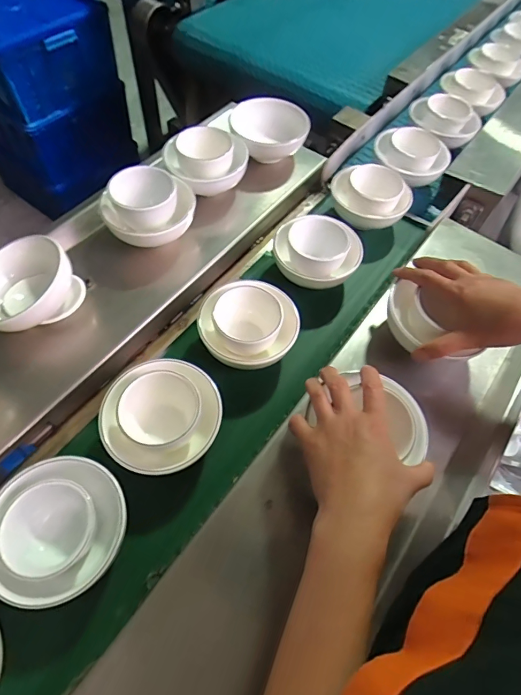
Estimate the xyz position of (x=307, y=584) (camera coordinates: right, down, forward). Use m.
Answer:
(0.032, 0.159, 0.278)

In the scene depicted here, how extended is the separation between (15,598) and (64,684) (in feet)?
0.28

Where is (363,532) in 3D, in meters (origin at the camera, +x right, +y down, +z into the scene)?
(0.069, 0.124, 0.279)

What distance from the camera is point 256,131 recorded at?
64.7cm

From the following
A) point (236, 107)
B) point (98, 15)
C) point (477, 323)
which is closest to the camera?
point (477, 323)

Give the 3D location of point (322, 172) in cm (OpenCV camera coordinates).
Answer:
(9.5, -27.0, 64.2)

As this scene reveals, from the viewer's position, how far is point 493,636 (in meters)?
0.20

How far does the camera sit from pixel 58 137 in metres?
1.37

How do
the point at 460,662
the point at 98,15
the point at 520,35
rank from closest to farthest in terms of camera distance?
the point at 460,662
the point at 520,35
the point at 98,15

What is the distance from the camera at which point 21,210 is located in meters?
1.73

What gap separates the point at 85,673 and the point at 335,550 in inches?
9.92

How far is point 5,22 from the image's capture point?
1.22 metres

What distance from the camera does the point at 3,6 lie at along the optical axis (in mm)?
1243

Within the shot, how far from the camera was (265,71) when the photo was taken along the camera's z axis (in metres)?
0.86

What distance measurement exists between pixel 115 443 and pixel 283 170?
18.34 inches

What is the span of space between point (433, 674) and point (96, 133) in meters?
1.70

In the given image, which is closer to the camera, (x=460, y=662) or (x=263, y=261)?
(x=460, y=662)

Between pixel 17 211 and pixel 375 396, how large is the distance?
1840 mm

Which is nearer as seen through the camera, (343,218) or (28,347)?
(28,347)

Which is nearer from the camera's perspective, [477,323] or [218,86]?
[477,323]

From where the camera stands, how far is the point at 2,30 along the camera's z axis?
1.19m

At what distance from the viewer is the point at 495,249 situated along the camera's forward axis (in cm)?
56.2

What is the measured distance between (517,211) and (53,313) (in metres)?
1.24
